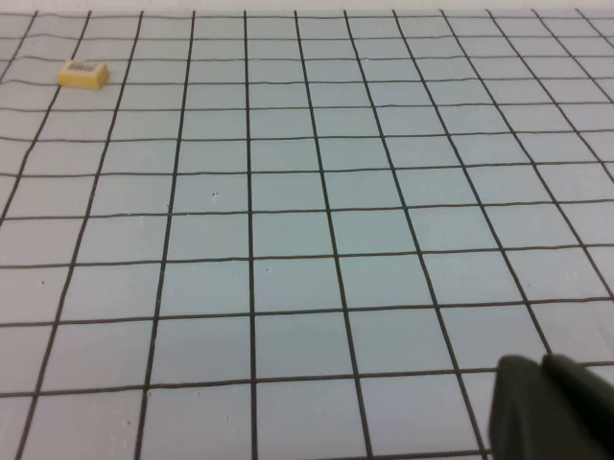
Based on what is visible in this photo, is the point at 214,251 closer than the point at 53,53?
Yes

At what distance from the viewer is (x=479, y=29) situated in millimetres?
581

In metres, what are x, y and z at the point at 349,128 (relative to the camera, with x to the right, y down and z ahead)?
(0.034, -0.087, 0.446)

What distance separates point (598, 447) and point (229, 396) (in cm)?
21.5

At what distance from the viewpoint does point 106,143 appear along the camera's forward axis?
16.33 inches

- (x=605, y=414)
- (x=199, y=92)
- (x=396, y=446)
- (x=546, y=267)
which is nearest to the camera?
(x=605, y=414)

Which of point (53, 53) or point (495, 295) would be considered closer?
point (495, 295)

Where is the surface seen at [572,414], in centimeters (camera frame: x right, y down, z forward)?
(4.2, 2.7, 9.2)

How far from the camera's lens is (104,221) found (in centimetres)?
35.8

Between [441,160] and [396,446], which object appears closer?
[396,446]

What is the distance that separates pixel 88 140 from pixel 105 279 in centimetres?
13.7

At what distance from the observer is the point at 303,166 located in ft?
1.345

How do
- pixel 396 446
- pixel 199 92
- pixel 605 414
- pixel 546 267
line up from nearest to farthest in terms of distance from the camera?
pixel 605 414, pixel 396 446, pixel 546 267, pixel 199 92

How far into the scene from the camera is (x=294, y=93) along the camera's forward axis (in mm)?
477

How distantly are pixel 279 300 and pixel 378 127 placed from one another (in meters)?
0.189

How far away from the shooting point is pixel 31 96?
17.80 inches

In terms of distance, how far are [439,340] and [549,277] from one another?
88 mm

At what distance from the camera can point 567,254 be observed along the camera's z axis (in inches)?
14.22

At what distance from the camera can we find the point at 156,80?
0.478 m

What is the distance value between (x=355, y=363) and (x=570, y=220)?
0.188 meters

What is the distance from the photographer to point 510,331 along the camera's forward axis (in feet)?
1.037

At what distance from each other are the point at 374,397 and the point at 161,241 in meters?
0.156

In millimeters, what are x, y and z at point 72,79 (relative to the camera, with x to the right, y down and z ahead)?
(-183, -129, 463)
